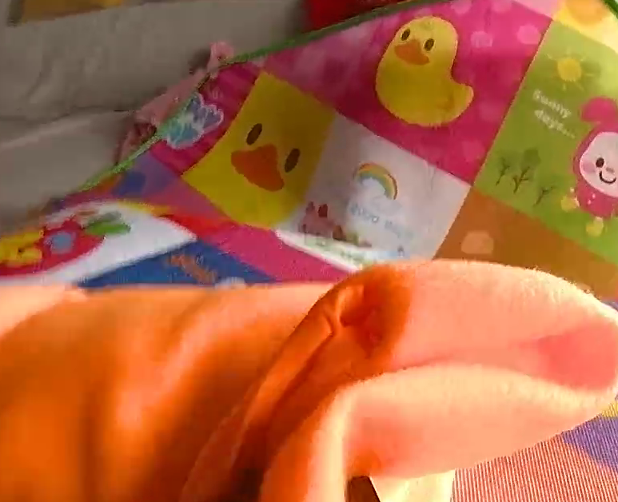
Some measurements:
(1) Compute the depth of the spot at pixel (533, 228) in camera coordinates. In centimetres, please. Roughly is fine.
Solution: 60 cm, roughly.
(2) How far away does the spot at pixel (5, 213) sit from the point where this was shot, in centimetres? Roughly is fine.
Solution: Estimated at 89 cm.
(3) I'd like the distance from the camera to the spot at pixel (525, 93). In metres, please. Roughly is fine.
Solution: Depth: 0.56 m.
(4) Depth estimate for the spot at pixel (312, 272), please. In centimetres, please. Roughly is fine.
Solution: The camera is 38 cm from the spot at pixel (312, 272).
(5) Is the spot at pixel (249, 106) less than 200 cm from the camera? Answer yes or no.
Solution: yes
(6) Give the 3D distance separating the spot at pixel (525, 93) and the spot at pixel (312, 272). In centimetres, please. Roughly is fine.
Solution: It comes to 33 cm.
